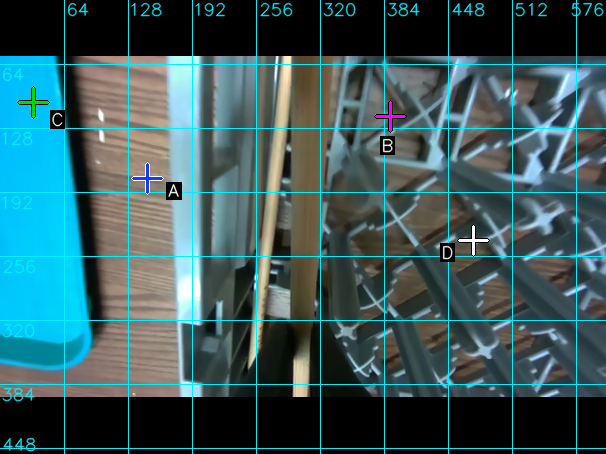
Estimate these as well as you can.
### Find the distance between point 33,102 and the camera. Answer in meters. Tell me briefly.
Depth: 0.183 m.

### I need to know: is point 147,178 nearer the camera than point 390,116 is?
no

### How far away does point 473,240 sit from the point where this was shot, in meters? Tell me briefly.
It's roughly 0.166 m from the lens.

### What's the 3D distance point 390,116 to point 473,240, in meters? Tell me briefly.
Approximately 0.081 m.

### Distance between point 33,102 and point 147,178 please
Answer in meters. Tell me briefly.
About 0.076 m, straight-line.

